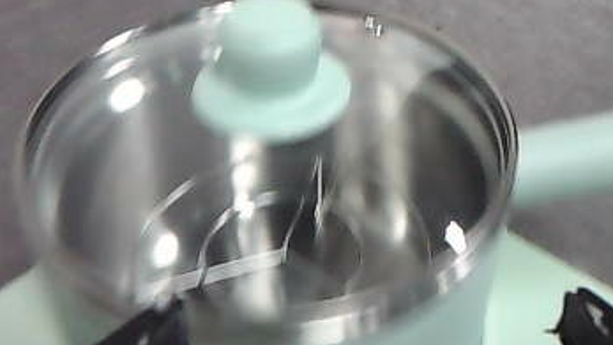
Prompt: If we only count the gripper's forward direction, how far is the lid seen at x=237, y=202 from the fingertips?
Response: About 142 millimetres

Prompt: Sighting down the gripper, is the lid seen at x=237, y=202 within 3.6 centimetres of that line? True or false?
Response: False

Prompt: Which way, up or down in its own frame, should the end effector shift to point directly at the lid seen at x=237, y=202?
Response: Down

